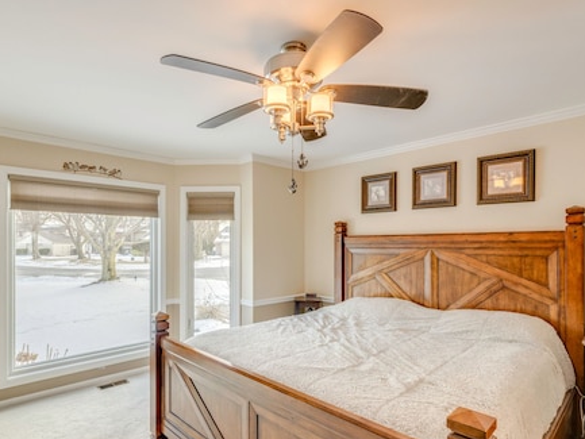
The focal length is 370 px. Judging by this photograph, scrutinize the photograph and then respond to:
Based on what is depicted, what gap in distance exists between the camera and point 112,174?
3.87 m

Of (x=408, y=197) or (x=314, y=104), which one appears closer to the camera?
(x=314, y=104)

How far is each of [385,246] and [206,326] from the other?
230cm

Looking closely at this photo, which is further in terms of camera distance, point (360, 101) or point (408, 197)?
point (408, 197)

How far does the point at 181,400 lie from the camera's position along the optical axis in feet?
7.97

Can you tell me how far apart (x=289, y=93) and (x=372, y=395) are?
1.46 meters

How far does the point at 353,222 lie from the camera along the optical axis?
433 cm

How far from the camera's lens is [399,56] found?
2113mm

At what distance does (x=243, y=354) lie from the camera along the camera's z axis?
7.42 ft

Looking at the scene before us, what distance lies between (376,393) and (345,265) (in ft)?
8.47

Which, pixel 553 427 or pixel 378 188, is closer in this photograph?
pixel 553 427

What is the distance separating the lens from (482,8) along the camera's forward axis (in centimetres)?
173

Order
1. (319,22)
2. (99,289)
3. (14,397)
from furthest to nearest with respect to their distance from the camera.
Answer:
(99,289)
(14,397)
(319,22)

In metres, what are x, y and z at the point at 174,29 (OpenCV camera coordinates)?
(-0.57, -0.91, 1.80)

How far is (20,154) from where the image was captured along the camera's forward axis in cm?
331

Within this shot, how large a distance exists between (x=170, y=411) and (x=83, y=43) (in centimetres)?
238

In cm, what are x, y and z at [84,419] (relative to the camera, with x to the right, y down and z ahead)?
(-174, 167, 289)

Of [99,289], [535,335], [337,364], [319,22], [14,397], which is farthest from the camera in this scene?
[99,289]

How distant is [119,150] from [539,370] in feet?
13.2

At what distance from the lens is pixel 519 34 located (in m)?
1.96

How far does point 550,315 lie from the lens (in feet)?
9.69

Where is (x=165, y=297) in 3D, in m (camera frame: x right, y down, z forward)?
(-1.47, 0.91, 4.14)

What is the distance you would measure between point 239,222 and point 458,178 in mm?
2323
